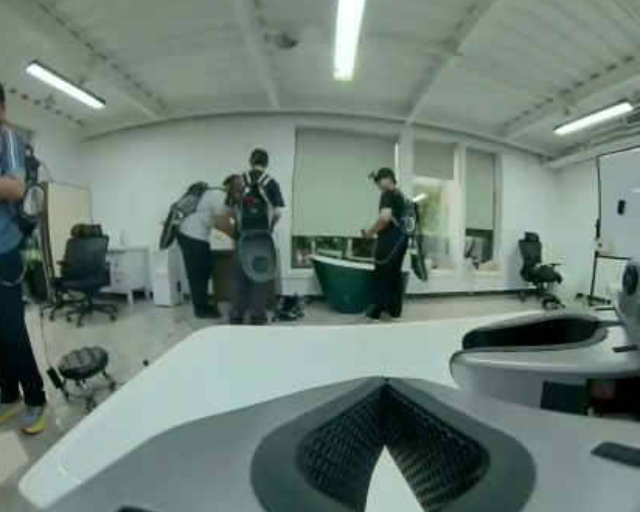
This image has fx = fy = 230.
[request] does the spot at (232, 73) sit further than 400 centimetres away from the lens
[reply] No
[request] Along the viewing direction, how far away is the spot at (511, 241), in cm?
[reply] Approximately 313.2 centimetres
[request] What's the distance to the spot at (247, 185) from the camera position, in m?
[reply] Approximately 2.071 metres
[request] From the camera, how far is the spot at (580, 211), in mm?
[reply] Approximately 2492 millimetres
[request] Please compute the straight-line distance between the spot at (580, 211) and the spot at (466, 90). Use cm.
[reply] Approximately 303.4 centimetres
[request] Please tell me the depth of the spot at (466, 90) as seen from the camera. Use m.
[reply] Approximately 2.238 metres
